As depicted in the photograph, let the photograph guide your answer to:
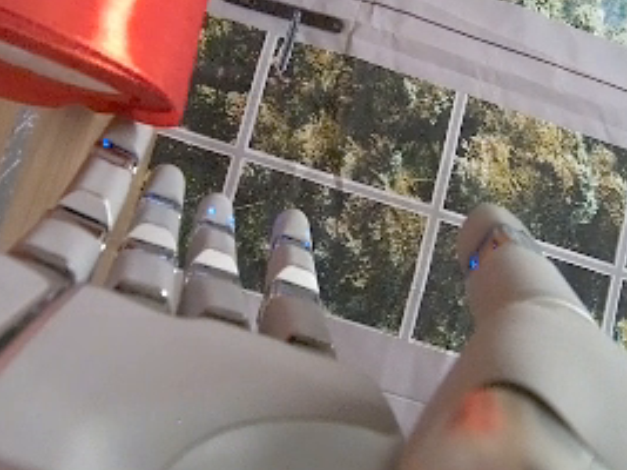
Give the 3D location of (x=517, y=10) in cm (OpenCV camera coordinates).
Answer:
(21.1, -21.5, 52.9)

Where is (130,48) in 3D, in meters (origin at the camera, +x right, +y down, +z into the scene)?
(-0.040, -0.038, 0.111)

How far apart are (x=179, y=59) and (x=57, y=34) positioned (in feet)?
0.108

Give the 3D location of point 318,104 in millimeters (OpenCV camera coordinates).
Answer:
(4, -120, 507)

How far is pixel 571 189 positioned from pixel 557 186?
0.015 m

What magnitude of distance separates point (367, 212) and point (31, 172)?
1.048 feet

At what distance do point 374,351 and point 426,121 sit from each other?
0.213 metres

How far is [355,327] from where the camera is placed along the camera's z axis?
1.658 feet

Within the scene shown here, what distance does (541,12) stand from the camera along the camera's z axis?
20.95 inches

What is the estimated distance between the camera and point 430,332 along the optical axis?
511 mm

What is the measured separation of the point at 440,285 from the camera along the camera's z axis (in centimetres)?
51.2

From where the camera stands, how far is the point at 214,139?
0.499 meters

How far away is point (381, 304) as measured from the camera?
0.508 m

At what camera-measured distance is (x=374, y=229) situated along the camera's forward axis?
1.669ft

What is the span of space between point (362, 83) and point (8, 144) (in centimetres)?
35.4

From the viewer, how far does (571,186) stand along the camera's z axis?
530 mm

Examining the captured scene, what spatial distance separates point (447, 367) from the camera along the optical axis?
0.512 meters

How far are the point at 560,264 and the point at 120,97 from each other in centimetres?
49.8
